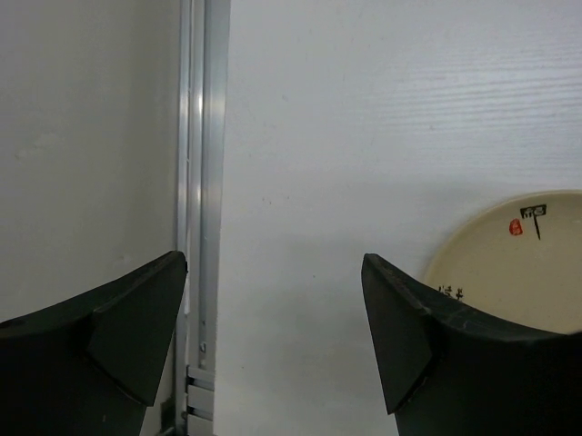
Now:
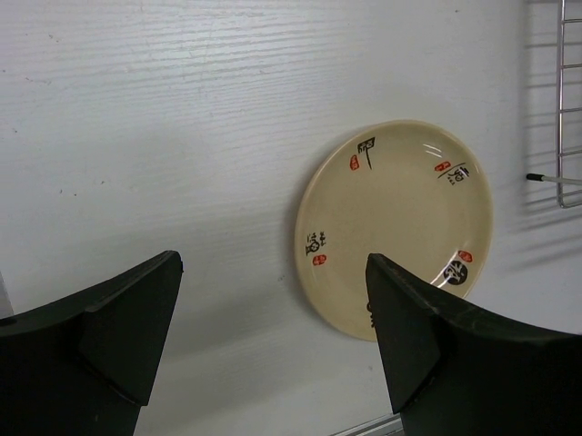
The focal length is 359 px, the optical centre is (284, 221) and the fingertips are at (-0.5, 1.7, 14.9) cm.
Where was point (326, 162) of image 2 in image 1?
[473, 219]
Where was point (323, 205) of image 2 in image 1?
[465, 262]
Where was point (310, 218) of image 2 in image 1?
[446, 270]
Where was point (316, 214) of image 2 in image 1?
[455, 269]
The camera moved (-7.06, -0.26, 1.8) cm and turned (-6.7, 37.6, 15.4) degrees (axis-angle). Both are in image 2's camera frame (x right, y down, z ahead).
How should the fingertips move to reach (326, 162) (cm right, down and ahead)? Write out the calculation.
Match in image 1: (473, 219)
Lens distortion: small
Without the rotation = (473, 219) rotated by (6.7, -37.6, -15.4) degrees = (213, 163)
Parallax in x = 213 - 326 = -113 px
Pixels from centre = 213 - 284 = -71 px
Depth = (focal length * move right - pixels from centre * move ahead) / parallax = (359 * (-7.06) - (-71) * 1.8) / (-113) = (-2534.54 - (-127.8)) / (-113) = -2406.74 / (-113) = 21.3 cm
Right of the camera = (x - centre x) * depth / focal length = (326 - 284) * 21.3 / 359 = 2.5 cm
Down from the camera = (y - centre y) * depth / focal length = (162 - 221) * 21.3 / 359 = -3.5 cm
From the fingertips = (right, down, depth) - fingertips = (2.5, -3.5, 21.3) - (-0.5, 1.7, 14.9) = (3.0, -5.2, 6.4) cm
Would the fingertips close on that exact spot? no
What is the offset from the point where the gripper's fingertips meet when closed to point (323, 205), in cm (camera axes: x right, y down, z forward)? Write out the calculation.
Match in image 1: (465, 262)
Lens distortion: small
Without the rotation = (465, 262) rotated by (6.7, -37.6, -15.4) degrees = (216, 203)
Parallax in x = 216 - 323 = -107 px
Pixels from centre = 216 - 284 = -68 px
Depth = (focal length * move right - pixels from centre * move ahead) / parallax = (359 * (-7.06) - (-68) * 1.8) / (-107) = (-2534.54 - (-122.4)) / (-107) = -2412.14 / (-107) = 22.5 cm
Right of the camera = (x - centre x) * depth / focal length = (323 - 284) * 22.5 / 359 = 2.4 cm
Down from the camera = (y - centre y) * depth / focal length = (205 - 221) * 22.5 / 359 = -1.0 cm
From the fingertips = (right, down, depth) - fingertips = (2.4, -1.0, 22.5) - (-0.5, 1.7, 14.9) = (2.9, -2.7, 7.6) cm
Would the fingertips close on that exact spot? no
